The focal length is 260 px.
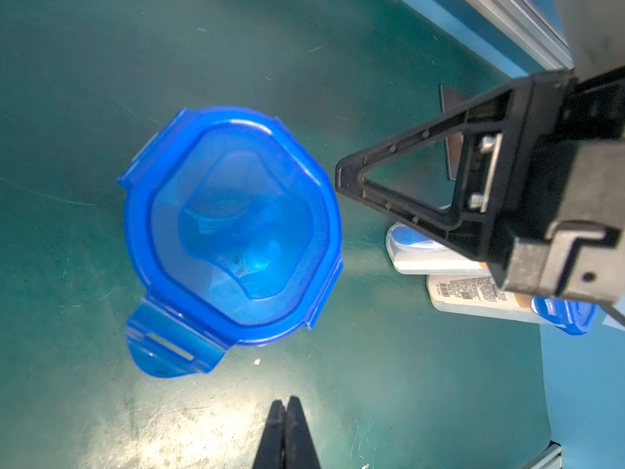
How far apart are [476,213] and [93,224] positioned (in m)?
0.238

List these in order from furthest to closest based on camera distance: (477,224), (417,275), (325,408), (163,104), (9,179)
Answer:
(417,275), (325,408), (163,104), (9,179), (477,224)

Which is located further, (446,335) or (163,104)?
(446,335)

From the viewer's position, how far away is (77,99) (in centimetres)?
18.2

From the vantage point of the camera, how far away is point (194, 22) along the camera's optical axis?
237mm

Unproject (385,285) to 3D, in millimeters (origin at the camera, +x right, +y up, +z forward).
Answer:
(90, -62, 340)

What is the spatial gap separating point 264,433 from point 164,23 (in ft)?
0.954

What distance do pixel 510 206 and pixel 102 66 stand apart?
0.276 meters

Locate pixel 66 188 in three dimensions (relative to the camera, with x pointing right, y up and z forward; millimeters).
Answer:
(-177, 31, 172)

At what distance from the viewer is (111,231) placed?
0.604ft

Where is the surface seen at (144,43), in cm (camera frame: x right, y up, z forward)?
(-13.9, 14.7, 21.2)

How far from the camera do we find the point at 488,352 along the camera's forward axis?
45.9 centimetres

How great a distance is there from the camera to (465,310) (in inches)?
13.96

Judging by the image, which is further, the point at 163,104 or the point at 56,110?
the point at 163,104

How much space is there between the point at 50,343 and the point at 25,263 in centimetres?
5.4

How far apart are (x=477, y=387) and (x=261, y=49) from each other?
1.749ft

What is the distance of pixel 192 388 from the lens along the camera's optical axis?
20.3 cm

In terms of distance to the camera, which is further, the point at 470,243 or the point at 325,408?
the point at 325,408

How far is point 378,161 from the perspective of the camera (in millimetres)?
142

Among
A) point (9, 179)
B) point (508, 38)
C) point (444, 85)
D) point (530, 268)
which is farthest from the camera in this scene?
point (508, 38)

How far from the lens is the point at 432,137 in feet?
0.421

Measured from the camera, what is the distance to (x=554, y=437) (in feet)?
1.848
